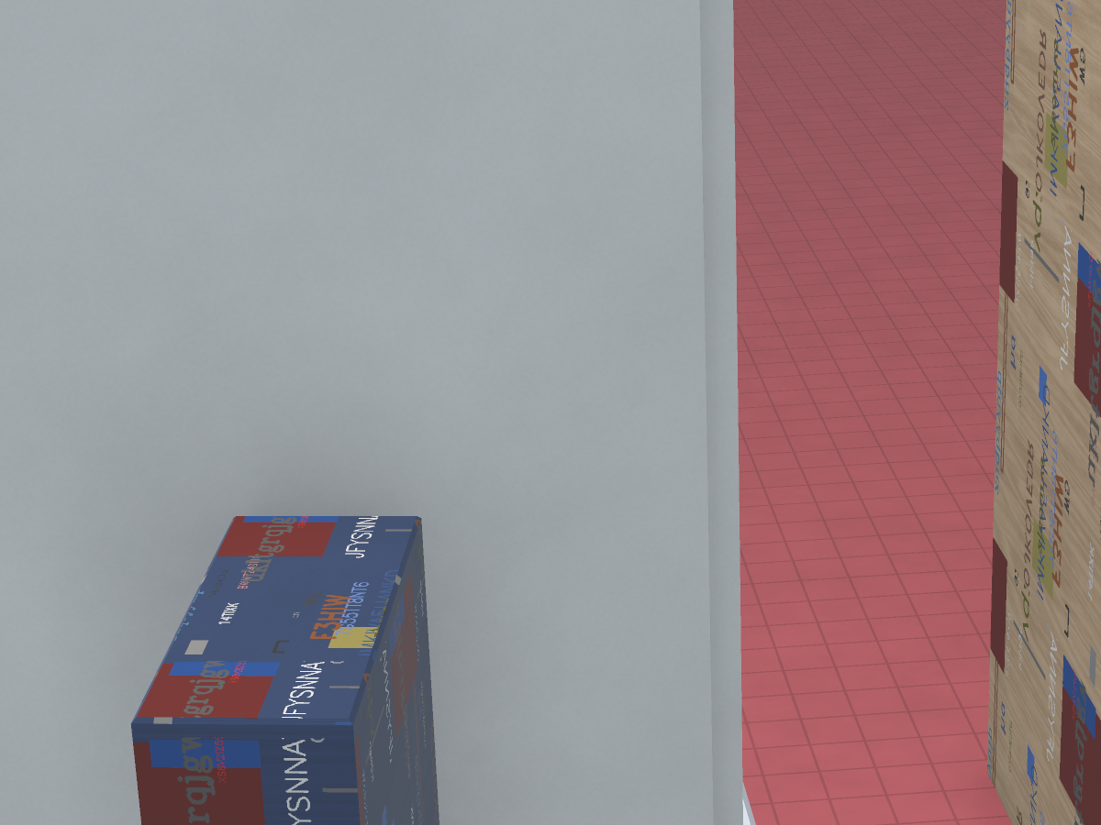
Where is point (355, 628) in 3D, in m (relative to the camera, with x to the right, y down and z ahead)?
(-0.034, 0.038, 0.465)

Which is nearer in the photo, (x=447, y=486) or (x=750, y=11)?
(x=447, y=486)

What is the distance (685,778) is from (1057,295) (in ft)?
4.161

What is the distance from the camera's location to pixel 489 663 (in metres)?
0.545

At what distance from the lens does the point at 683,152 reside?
51.4cm

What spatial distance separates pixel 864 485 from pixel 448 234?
2169 millimetres

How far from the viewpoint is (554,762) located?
556mm

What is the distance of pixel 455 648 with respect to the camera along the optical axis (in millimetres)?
543

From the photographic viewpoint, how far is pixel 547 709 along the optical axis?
0.552m

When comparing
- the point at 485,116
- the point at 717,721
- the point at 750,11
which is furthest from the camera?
the point at 750,11

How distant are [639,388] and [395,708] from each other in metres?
0.090

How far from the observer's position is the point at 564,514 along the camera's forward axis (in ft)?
1.761

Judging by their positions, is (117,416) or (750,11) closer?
(117,416)

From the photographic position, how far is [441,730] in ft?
1.801

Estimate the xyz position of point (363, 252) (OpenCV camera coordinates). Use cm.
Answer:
(-3.6, -3.1, 51.0)

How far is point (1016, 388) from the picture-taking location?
191.7 cm

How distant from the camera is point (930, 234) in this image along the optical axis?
3.430m

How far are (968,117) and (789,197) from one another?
492 millimetres

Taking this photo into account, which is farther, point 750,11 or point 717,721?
point 750,11

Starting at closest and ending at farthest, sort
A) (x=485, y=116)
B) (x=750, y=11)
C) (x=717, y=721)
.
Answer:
(x=485, y=116) < (x=717, y=721) < (x=750, y=11)

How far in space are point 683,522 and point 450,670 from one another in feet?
0.186

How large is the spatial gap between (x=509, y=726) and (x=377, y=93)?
0.454 ft

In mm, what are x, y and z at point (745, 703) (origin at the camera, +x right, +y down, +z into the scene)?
(164, 244, 2219)
